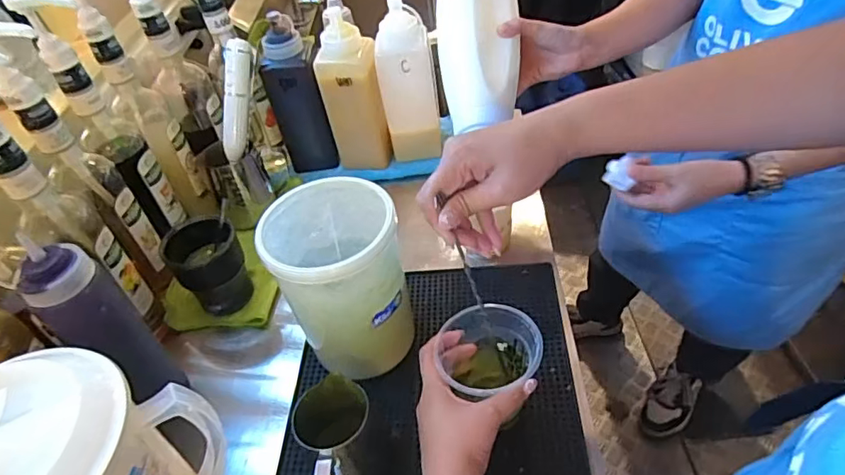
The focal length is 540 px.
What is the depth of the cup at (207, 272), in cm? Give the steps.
Opposite edges: (186, 221), (233, 313)
Actual size ≈ 13.0 cm
Apparent size = √((233 − 186)² + (313 − 221)²) = 103 px
Depth = focal length × actual size / apparent size = 540 × 13.0 / 103 = 68.2 cm
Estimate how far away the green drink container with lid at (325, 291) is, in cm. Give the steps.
Opposite edges: (354, 177), (354, 380)
Actual size ≈ 21.2 cm
Apparent size = 380 − 177 = 203 px
Depth = focal length × actual size / apparent size = 540 × 21.2 / 203 = 56.4 cm
